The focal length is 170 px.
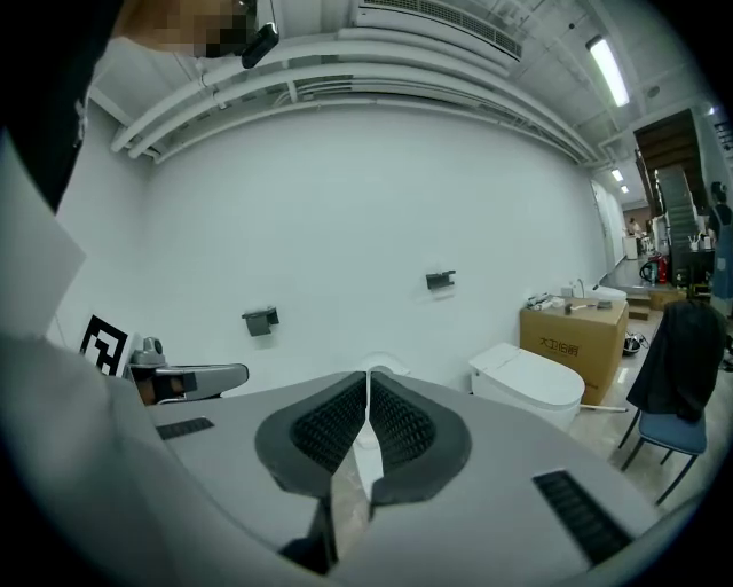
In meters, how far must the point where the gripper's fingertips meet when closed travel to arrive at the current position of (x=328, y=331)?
0.968

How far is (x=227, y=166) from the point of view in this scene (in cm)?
86.7

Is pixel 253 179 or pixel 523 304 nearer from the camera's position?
pixel 253 179

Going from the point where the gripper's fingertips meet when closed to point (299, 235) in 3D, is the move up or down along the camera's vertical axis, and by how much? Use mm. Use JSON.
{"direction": "up", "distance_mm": 375}

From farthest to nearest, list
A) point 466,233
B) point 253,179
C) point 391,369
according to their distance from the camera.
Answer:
point 466,233, point 253,179, point 391,369

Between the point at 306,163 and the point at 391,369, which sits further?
the point at 306,163

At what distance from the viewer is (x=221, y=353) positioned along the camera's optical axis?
91.5 cm

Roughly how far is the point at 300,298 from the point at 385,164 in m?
1.040

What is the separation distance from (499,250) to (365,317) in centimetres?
118.0

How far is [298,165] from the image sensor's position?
3.109 feet

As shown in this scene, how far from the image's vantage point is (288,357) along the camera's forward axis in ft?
3.244

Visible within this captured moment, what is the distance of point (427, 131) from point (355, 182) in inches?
31.95

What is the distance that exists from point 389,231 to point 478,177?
3.117 feet

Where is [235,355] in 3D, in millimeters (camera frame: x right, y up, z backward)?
(-870, -434, -931)

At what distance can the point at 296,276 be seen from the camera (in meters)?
0.980

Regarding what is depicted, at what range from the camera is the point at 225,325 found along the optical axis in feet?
3.007

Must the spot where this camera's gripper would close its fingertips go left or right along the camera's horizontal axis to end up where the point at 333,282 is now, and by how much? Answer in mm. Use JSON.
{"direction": "left", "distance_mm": 200}

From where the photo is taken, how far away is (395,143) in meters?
1.035

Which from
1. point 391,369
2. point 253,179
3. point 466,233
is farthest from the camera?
point 466,233

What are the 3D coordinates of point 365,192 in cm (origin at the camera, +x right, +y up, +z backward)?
(-1.8, 61.9, -101.9)

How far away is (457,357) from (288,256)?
1344 mm

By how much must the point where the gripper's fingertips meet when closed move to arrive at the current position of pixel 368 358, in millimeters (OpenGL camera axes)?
(4, -264, -664)

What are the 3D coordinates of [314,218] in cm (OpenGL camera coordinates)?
(-32.8, 42.9, -98.0)

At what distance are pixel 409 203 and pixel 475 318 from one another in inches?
37.36

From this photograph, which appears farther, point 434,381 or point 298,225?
point 434,381

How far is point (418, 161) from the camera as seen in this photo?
1.063 meters

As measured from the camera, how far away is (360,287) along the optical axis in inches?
40.90
